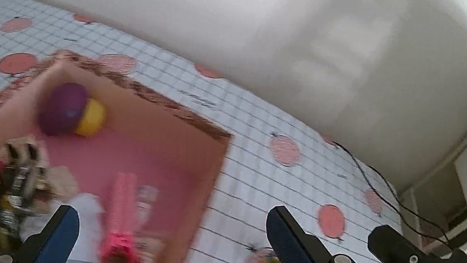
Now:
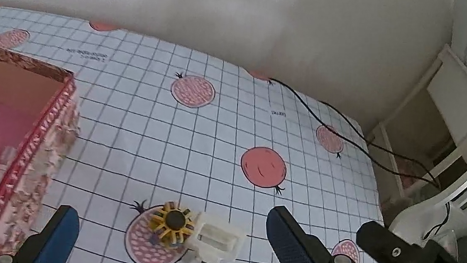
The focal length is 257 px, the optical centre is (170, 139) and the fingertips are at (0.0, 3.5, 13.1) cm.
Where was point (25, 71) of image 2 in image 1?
[174, 118]
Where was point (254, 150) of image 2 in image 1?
[326, 206]
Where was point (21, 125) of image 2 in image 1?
[155, 166]
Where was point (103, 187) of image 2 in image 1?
[226, 229]
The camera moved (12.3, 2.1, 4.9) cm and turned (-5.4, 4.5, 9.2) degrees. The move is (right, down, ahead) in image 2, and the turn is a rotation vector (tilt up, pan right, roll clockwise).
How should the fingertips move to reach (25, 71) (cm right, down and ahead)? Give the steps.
Match in image 1: (174, 118)
Lens distortion: too large to triangulate
Estimated depth ≈ 21.6 cm
Right of the camera ≈ -14.2 cm
Down from the camera ≈ -6.6 cm
From the fingertips = (right, down, depth) - fingertips = (-14.2, -6.6, 21.6) - (0.0, 3.5, 13.1) = (-14.2, -10.1, 8.5) cm
Would the fingertips close on that exact spot? no
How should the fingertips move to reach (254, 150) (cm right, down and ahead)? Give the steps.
Match in image 1: (326, 206)
Lens distortion: too large to triangulate
Estimated depth ≈ 31.9 cm
Right of the camera ≈ 10.9 cm
Down from the camera ≈ 1.3 cm
From the fingertips = (right, down, depth) - fingertips = (10.9, 1.3, 31.9) - (0.0, 3.5, 13.1) = (10.9, -2.2, 18.8) cm
Would the fingertips close on that exact spot? no
